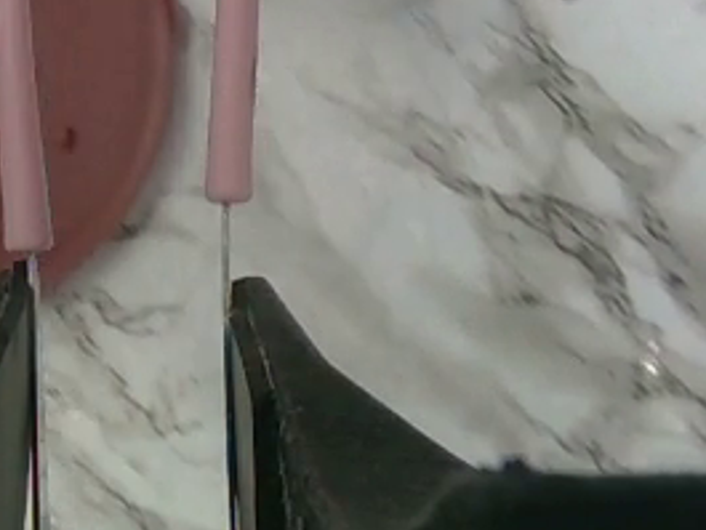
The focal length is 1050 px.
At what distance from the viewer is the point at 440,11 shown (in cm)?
28.2

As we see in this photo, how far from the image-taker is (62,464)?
0.290 m

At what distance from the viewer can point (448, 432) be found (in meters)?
0.283

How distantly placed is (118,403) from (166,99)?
3.36 inches

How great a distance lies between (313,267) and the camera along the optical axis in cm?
28.5

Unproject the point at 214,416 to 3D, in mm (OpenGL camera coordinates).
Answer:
(-38, -41, -287)

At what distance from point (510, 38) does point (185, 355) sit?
122 millimetres

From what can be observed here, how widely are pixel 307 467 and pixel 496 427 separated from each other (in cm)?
20.7

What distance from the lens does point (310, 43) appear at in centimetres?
28.4

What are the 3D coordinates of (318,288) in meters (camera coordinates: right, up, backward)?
(-0.010, -0.006, -0.285)

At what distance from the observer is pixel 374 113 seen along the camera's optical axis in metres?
0.283

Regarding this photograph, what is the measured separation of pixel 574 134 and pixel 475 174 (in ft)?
0.088

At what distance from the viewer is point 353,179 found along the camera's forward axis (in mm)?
284

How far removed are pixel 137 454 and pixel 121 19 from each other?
0.395 ft

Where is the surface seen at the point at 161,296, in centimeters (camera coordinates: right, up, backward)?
(-5.3, -0.9, -28.8)

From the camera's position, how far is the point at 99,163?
0.919 ft

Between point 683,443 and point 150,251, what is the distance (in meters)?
0.145

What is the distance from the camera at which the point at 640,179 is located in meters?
0.279
